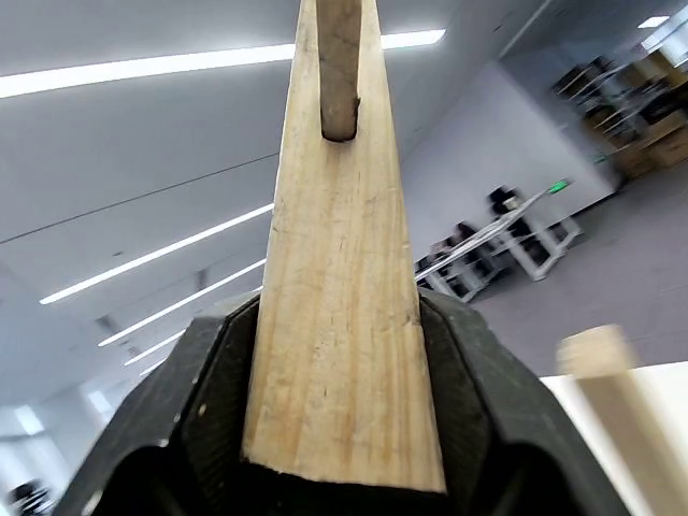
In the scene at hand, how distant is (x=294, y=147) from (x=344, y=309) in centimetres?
5.9

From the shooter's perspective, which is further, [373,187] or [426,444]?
[373,187]

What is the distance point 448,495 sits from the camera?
0.064 metres

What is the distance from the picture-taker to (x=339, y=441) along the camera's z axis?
6.8 centimetres

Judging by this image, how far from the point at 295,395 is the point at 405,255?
46 mm

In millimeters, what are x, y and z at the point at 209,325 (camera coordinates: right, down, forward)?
(-29, 10, 72)

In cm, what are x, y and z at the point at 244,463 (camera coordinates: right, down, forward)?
(-2.0, 3.9, 6.8)

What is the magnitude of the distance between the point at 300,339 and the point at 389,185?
2.12 inches

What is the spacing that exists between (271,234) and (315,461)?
0.192 ft

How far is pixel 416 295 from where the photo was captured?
84mm

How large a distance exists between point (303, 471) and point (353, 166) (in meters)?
0.084

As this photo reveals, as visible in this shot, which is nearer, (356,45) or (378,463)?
(378,463)

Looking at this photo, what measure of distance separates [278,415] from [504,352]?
48mm

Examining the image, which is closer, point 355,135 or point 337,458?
point 337,458

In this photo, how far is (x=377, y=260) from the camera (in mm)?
89

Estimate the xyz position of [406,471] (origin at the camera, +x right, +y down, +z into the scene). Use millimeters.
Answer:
(13, 39, 65)

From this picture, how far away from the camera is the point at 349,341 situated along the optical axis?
78 millimetres

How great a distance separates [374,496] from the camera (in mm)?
65

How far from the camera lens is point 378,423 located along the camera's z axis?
0.069 metres

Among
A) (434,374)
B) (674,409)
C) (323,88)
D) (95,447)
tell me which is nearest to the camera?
(95,447)

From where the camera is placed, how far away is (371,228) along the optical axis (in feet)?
0.306

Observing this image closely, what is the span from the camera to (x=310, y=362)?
7.6 centimetres

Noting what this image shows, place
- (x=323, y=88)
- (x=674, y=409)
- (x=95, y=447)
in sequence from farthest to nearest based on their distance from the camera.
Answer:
(x=674, y=409) → (x=323, y=88) → (x=95, y=447)
